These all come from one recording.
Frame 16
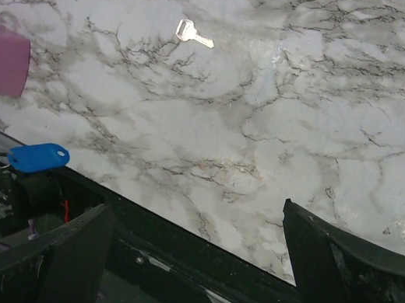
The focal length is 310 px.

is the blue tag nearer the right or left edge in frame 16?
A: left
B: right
A
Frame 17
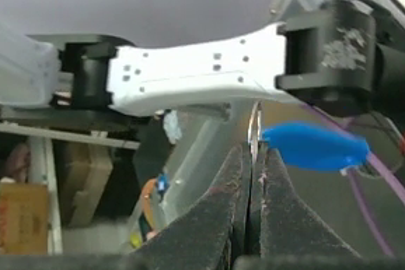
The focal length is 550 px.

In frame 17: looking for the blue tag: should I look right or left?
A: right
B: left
A
